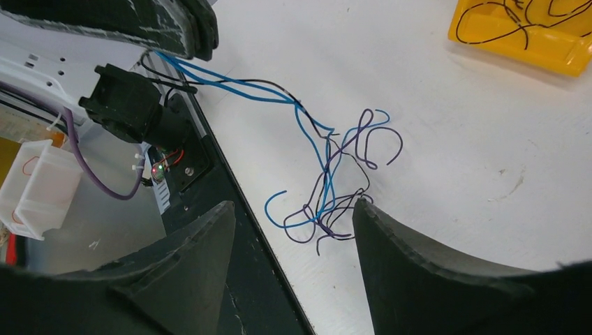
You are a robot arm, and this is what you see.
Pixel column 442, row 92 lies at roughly 32.5 cm from the camera.
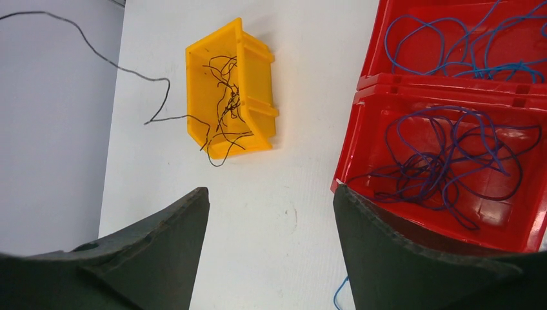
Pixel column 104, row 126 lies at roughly 77.3 cm from the camera.
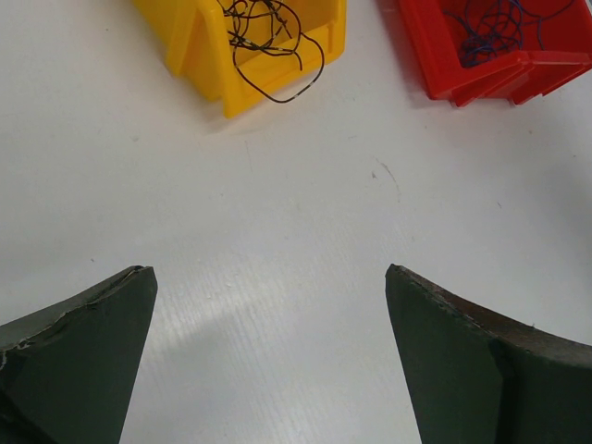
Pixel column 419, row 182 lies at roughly 34.3 cm from the camera.
